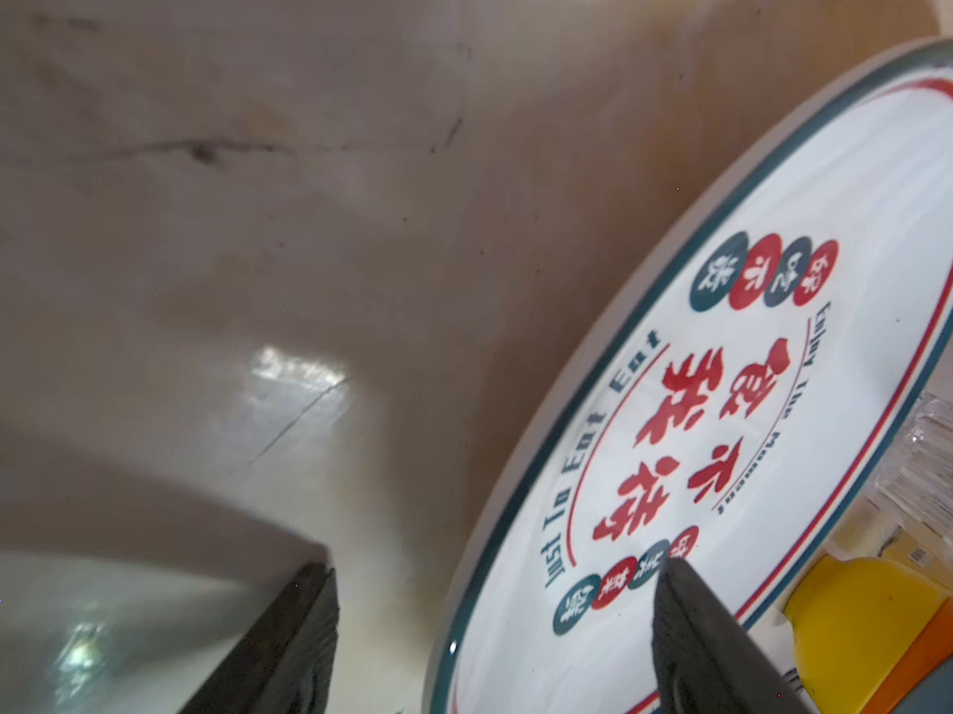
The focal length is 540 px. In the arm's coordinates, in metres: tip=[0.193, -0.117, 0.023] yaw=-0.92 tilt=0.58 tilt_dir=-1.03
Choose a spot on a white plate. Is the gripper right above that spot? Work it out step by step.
White plate: at (734, 392)
Where the gripper would land: (430, 521)
Gap right in the picture ≈ 0.091 m
Gap up in the picture ≈ -0.008 m, ignoring height (the point only appears above the landing spot because of the viewpoint)
Picture right, in the arm's axes = (cos(yaw), sin(yaw)) = (cos(-0.92), sin(-0.92)) = (0.606, -0.796)
Picture up, in the arm's axes = (-sin(yaw), cos(yaw)) = (0.796, 0.606)
Move = gap right × picture right + gap up × picture up = 0.091 × (0.606, -0.796) + (-0.008) × (0.796, 0.606) = (0.049, -0.077) m
New position = tip + move = (0.193, -0.117) + (0.049, -0.077) = (0.242, -0.194) m
Distance to move = √(0.049² + (-0.077)²) = 0.091 m
Lined up (within 0.02 m)? 0.091 ≥ 0.02, so no
